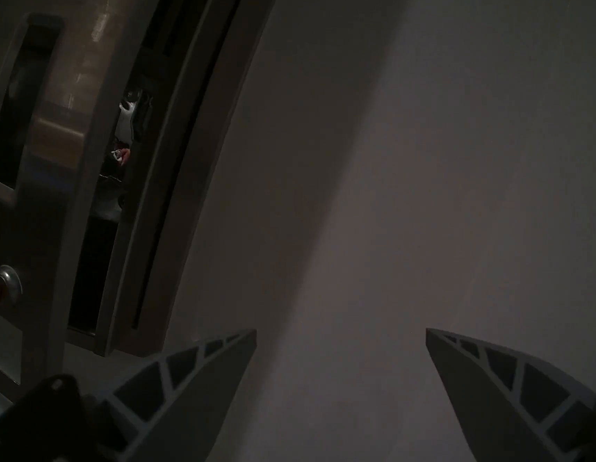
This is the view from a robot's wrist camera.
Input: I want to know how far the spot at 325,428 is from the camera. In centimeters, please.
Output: 32.1 cm.
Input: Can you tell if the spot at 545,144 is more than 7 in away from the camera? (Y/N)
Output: Y.
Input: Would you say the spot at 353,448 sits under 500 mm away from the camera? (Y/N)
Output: Y.
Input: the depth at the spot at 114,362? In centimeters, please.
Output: 29.8 cm.
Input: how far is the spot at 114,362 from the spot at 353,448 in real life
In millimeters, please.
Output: 248 mm.
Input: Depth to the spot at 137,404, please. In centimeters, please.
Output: 7.7 cm.
